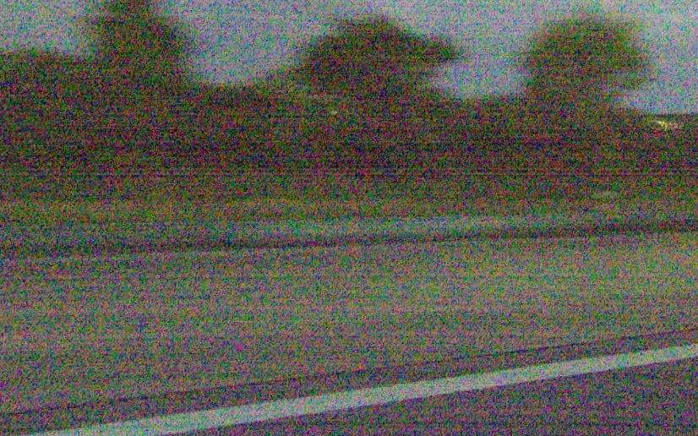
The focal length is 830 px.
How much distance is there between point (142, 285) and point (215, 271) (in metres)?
0.45

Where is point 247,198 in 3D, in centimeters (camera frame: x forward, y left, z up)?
(2908, 346, 67)

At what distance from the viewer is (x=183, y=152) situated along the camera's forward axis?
30863 millimetres

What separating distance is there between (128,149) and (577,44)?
1978 centimetres

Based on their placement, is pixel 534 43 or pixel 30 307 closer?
pixel 30 307

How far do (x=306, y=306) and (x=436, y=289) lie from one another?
3.44 feet

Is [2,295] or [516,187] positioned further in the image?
[516,187]

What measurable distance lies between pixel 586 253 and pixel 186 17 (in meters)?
24.8

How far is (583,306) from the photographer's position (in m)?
6.73

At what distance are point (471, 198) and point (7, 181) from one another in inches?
641

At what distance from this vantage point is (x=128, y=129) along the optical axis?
28.5 meters

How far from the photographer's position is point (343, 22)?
32569mm

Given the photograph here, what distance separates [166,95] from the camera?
2939 centimetres

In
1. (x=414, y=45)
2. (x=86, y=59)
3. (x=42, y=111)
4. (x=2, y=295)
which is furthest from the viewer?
(x=414, y=45)

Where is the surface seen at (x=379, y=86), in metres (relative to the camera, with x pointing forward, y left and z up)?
(32.42, -1.24, 4.95)

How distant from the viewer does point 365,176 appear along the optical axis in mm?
32929

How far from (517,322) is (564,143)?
31.8 meters

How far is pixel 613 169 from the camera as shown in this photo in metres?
37.4

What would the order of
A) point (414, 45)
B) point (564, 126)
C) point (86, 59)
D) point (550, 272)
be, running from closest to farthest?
point (550, 272)
point (86, 59)
point (414, 45)
point (564, 126)

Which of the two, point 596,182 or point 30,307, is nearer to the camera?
point 30,307

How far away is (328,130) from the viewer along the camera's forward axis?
3146 centimetres

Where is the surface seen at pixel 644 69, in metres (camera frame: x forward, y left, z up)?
(36.31, -13.38, 6.44)

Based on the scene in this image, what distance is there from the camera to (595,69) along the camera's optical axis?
1529 inches
